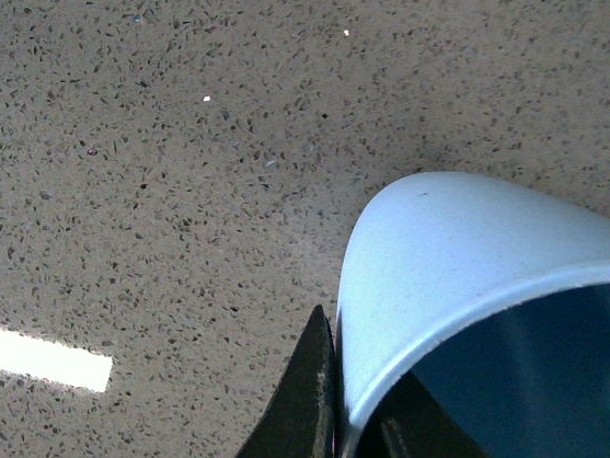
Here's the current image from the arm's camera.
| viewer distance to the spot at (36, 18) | 16cm |
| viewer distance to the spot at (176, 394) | 18cm |
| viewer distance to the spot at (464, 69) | 18cm |
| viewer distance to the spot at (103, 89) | 17cm |
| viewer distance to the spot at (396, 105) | 18cm |
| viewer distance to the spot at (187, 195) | 18cm |
